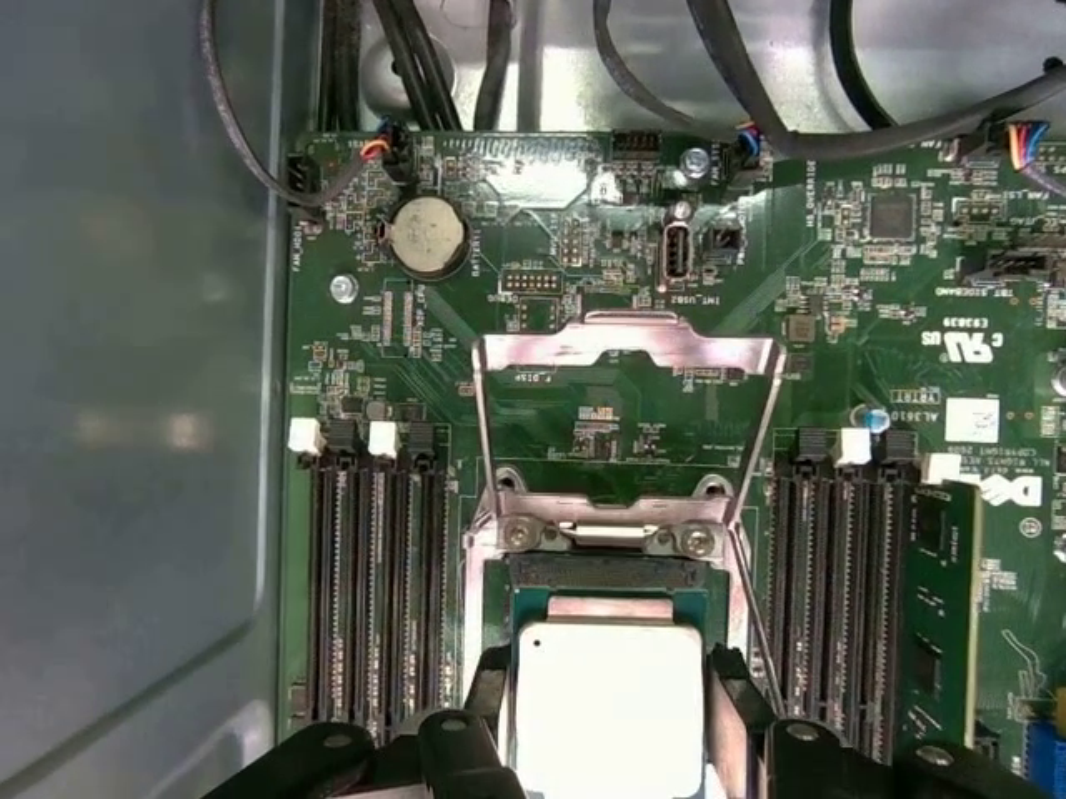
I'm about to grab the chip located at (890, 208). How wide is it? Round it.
1 cm
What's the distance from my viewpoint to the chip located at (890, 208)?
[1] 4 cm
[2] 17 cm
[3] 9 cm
2
